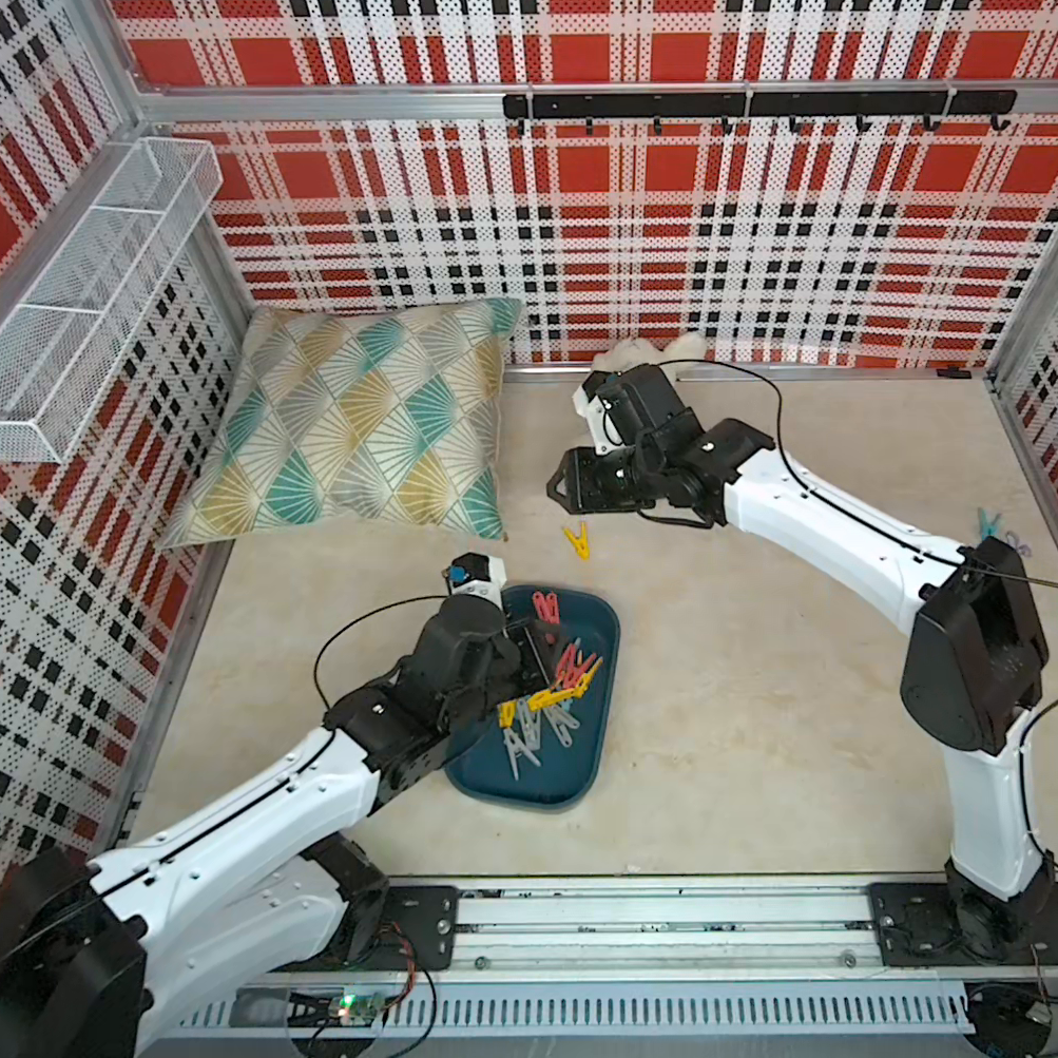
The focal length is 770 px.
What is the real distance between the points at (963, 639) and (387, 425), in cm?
69.6
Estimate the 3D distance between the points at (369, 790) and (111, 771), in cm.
51.8
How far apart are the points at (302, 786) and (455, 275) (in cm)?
79.5
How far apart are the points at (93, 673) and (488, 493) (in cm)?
47.5
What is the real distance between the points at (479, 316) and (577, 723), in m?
0.578
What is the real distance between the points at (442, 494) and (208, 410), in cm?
42.2
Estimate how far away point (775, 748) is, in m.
0.864
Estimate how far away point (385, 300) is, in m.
1.192
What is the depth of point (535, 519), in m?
1.068
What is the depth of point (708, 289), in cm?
119.2
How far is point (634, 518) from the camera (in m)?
1.071
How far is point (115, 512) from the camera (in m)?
0.899
